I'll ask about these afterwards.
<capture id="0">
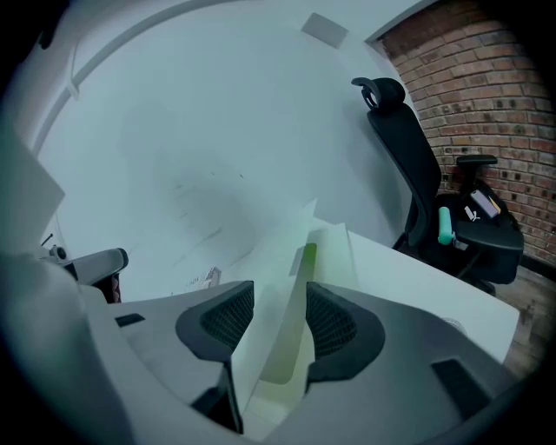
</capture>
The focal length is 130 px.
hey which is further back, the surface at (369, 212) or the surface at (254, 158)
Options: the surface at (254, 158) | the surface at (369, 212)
the surface at (369, 212)
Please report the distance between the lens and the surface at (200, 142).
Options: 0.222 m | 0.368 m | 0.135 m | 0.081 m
0.368 m
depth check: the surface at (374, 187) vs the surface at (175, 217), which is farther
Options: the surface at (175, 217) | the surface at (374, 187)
the surface at (374, 187)
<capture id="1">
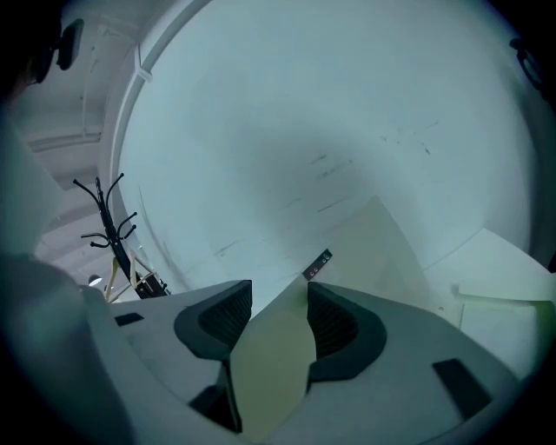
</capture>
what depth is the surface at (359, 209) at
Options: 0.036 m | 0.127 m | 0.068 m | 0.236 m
0.236 m
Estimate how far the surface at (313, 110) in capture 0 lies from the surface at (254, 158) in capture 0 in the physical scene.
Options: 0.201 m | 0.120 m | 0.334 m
0.334 m
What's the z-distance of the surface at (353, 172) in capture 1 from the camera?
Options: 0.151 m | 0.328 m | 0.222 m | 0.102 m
0.222 m
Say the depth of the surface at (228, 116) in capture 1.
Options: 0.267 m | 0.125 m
0.267 m
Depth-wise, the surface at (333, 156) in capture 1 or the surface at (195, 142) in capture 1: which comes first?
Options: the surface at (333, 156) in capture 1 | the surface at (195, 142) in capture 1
the surface at (333, 156) in capture 1
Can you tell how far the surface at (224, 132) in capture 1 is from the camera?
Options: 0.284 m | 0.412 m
0.284 m
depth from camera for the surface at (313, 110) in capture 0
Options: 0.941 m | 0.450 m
0.450 m
